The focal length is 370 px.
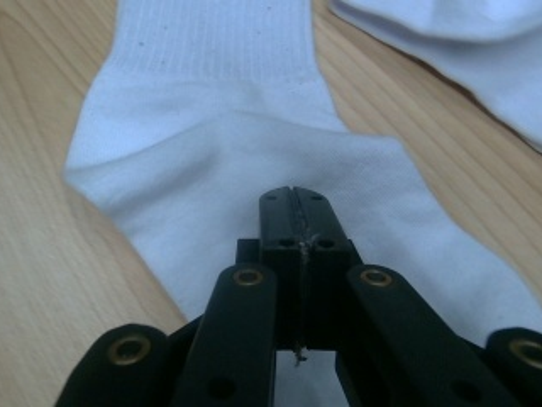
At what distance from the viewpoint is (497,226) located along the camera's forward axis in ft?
0.403

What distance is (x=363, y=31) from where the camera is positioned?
0.142 meters

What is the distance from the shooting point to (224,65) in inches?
4.96

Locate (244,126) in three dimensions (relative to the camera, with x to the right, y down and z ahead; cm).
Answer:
(-0.9, -2.5, 12.2)

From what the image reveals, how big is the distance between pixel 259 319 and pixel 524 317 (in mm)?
78

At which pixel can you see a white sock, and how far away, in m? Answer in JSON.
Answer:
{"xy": [249, 160], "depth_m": 0.105}

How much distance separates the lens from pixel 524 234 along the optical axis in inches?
4.84

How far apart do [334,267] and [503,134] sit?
0.318 feet

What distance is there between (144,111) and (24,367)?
8.2cm

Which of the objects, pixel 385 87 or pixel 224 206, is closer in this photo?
pixel 224 206

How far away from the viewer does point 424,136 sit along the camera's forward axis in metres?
0.130

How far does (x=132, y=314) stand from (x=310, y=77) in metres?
0.098

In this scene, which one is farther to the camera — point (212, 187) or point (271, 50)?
point (271, 50)

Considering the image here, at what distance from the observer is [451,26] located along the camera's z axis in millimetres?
122

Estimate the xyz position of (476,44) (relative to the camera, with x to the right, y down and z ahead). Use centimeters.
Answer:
(6.8, -5.2, 12.4)

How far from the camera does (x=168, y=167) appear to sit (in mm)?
113

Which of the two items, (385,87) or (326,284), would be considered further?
(385,87)

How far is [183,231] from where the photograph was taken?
11.1 centimetres
